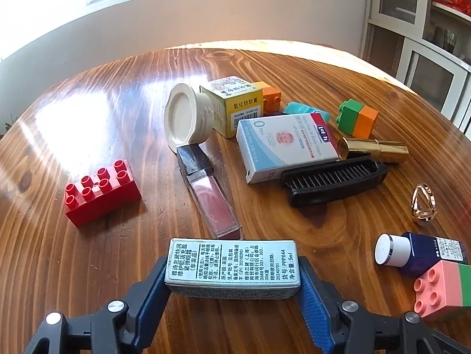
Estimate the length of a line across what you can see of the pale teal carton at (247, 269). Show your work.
Actual size ≈ 6.2 cm
Endpoints: (166, 268), (300, 270)
Size in the image = √((300 - 166)² + (270 - 268)²) = 134 px
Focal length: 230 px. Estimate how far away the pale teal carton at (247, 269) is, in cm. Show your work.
Depth = focal length · actual size / size in the image = 230 · 6.2 / 134 = 10.6 cm
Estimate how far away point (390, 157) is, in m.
0.19
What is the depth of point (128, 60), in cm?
51.0
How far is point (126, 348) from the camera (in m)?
0.06
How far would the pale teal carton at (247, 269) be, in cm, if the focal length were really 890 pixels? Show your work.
Depth = focal length · actual size / size in the image = 890 · 6.2 / 134 = 41.2 cm
